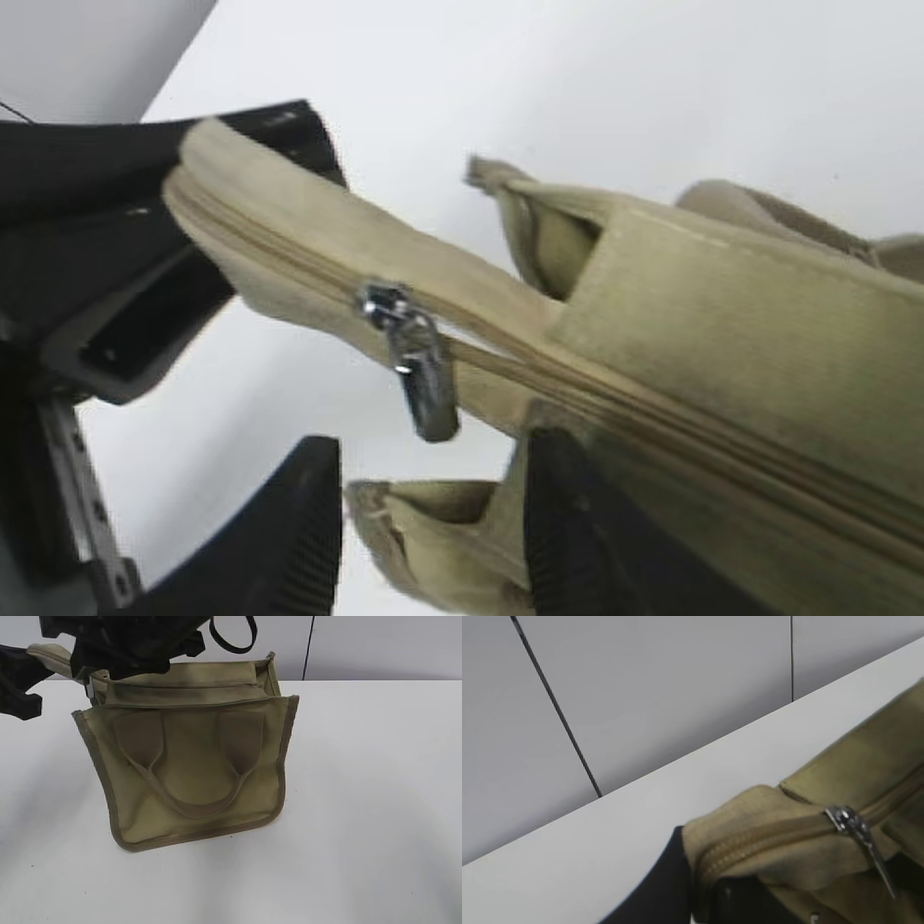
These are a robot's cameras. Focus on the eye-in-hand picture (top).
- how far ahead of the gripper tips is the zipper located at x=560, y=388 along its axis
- 0.9 in
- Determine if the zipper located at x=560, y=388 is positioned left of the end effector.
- nope
